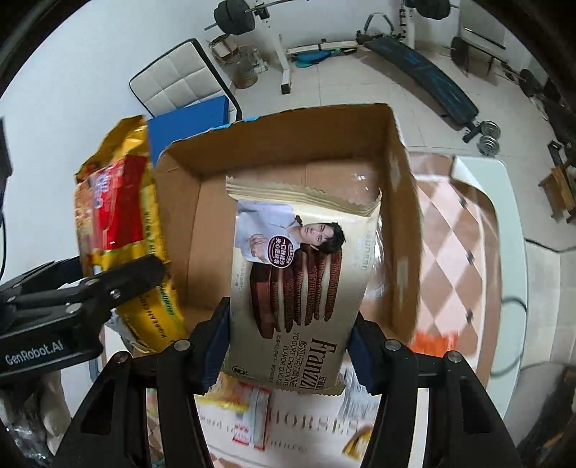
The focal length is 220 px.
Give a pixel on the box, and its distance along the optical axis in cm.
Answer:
[403,234], 21.4 cm

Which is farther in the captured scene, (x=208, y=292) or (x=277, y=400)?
(x=208, y=292)

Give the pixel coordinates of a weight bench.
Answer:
(421, 72)

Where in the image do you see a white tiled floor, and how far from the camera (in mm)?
[342, 83], 1250 mm

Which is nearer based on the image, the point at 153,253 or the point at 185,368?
the point at 185,368

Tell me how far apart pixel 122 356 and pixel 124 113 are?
108.8 centimetres

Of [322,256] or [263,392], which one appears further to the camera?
[263,392]

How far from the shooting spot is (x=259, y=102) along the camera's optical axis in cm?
142.2

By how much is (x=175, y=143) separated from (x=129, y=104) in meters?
0.828

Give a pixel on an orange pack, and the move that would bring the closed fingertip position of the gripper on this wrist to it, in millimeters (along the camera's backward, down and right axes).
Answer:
[432, 342], offset (-96, 93, 190)

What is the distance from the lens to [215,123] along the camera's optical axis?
752 millimetres

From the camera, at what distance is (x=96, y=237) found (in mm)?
108

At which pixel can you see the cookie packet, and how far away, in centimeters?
(302,284), 9.1 centimeters

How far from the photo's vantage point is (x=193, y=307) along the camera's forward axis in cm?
34.5

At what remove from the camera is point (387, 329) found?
23.9 cm

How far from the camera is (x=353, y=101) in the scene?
1185 mm

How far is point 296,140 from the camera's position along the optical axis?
285 millimetres

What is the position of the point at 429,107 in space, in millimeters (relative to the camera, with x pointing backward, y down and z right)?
(-1018, -884, 921)

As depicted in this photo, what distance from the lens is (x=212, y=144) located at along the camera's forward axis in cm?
29.5

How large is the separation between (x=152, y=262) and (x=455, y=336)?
351 millimetres

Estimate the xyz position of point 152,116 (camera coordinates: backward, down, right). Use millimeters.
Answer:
(-829, -640, -678)

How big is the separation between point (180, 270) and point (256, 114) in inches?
56.40

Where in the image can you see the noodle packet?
(119, 223)
